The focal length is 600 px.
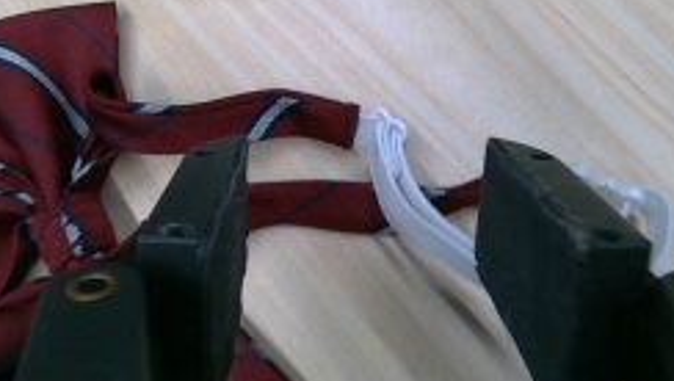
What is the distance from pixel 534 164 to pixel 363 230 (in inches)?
2.61

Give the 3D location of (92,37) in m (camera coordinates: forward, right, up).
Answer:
(0.158, -0.067, 0.042)

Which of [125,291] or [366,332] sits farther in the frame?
[366,332]

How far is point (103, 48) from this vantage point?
0.519ft

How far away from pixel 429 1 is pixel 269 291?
9.0 cm

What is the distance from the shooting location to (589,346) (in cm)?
7.6

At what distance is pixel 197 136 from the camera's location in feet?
0.484

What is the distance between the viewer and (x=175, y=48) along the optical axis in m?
0.164

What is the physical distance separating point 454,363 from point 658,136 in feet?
0.256

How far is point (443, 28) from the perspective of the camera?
0.165 meters

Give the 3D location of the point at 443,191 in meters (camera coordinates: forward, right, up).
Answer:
(0.152, 0.026, 0.000)

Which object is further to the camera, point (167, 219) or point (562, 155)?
point (562, 155)

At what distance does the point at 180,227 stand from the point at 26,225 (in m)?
0.091

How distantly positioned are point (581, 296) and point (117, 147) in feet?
0.383

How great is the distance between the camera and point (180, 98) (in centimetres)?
16.1

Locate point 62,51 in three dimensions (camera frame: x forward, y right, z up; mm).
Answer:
(156, -74, 38)

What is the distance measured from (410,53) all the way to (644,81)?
0.204 feet

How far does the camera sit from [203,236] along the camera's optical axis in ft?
0.234

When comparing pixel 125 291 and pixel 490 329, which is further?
pixel 490 329

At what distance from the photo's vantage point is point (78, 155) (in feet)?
0.496

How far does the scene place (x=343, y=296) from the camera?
15.0 cm
